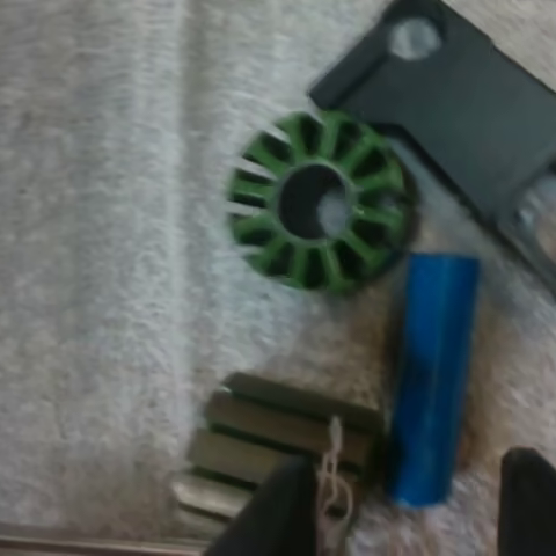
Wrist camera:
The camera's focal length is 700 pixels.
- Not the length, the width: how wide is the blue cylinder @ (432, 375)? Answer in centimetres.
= 1.6
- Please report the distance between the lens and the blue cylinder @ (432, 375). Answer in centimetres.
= 16.8
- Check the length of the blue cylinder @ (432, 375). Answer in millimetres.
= 62
